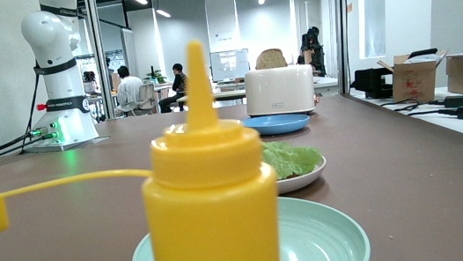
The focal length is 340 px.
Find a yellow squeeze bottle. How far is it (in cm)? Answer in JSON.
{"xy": [210, 230], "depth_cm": 10.2}
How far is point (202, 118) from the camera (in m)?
0.111
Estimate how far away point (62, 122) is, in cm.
102.7
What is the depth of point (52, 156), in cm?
92.5
